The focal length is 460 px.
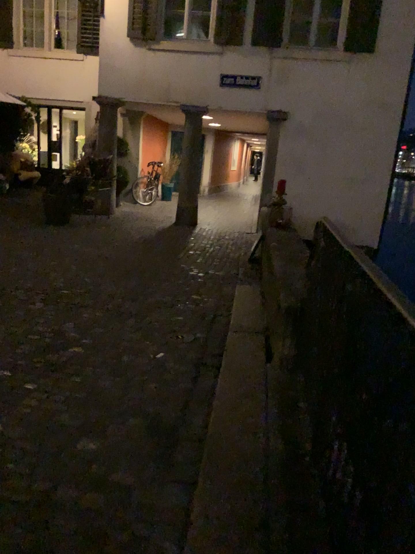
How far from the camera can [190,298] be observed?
4637 millimetres

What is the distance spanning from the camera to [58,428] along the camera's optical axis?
7.37 ft

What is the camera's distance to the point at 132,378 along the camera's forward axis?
2.88 m

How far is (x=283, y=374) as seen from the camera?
2943 mm

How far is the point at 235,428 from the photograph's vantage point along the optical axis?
7.56 ft

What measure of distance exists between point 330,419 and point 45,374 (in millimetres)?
1733

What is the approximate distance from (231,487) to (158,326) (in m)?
2.02

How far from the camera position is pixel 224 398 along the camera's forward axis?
8.55 feet

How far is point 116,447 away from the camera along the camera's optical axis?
2154 millimetres

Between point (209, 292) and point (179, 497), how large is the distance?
3.12 metres

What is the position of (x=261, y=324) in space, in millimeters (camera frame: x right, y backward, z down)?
(463, -3854, 452)

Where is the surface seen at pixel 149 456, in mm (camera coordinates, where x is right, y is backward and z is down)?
(-268, -2129, 864)

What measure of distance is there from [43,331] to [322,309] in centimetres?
210

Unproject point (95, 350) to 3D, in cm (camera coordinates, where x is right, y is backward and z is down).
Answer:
(-78, -320, 56)

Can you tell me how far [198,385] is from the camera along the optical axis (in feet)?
9.57

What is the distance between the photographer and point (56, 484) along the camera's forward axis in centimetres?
187
